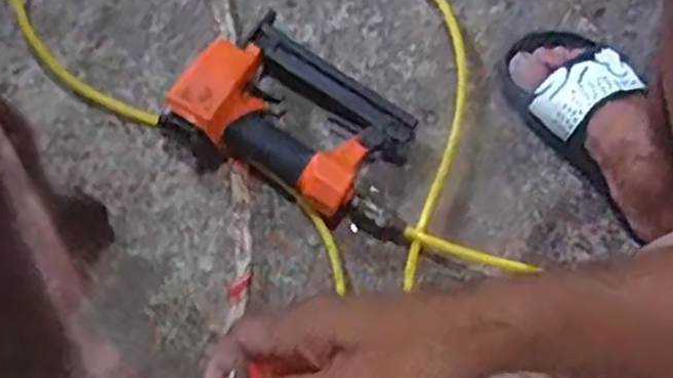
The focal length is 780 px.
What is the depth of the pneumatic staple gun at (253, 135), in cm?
77.1
